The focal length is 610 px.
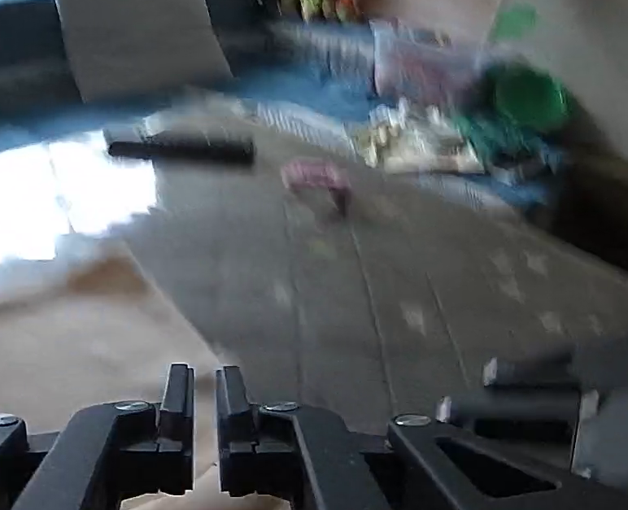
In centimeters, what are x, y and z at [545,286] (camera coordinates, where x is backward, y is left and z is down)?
(-48.2, -19.5, 2.7)

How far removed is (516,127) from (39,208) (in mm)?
1566

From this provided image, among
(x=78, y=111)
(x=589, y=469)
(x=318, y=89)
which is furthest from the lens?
(x=318, y=89)

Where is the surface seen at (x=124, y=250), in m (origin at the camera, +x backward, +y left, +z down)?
(-0.448, 0.145, -0.003)

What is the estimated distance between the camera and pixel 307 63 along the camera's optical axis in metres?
2.297

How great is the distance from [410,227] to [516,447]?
1.162 ft

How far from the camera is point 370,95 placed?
2.031 metres

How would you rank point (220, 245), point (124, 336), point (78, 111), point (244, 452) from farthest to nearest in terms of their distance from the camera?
point (78, 111)
point (220, 245)
point (124, 336)
point (244, 452)

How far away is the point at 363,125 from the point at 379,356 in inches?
56.65

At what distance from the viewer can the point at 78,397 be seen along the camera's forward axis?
304 mm

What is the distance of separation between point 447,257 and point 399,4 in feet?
6.310

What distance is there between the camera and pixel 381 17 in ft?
7.320

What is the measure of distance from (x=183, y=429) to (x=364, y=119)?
1768 mm

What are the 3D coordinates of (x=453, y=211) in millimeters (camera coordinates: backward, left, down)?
(-585, -138, -42)

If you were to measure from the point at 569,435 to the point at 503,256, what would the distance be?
34.6 cm

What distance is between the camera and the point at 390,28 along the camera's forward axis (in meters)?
1.982

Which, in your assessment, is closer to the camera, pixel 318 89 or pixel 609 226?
pixel 609 226

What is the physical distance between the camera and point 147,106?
180.8 cm

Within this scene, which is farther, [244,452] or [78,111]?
[78,111]

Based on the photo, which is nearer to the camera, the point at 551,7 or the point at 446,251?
the point at 446,251

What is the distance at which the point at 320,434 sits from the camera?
0.328 ft

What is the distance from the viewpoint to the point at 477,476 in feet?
0.291

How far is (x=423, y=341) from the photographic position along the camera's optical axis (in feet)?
1.310
